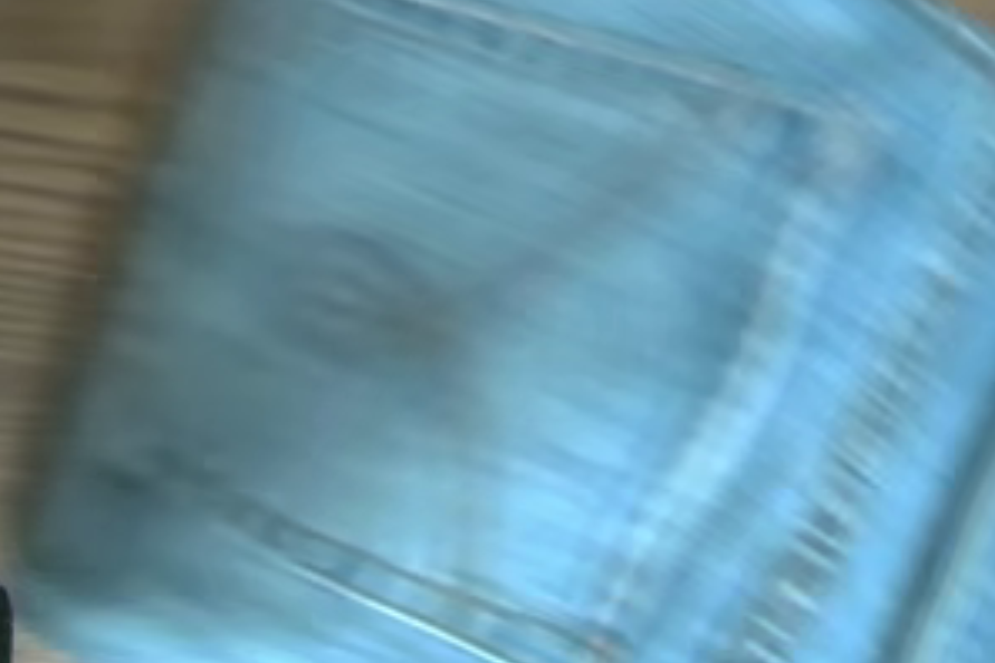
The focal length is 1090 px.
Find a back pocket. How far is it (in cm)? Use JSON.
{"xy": [494, 212], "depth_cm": 22.6}
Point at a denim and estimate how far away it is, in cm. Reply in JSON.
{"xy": [678, 319], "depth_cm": 24.0}
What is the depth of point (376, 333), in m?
0.227
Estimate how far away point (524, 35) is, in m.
0.217
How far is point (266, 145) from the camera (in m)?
0.218
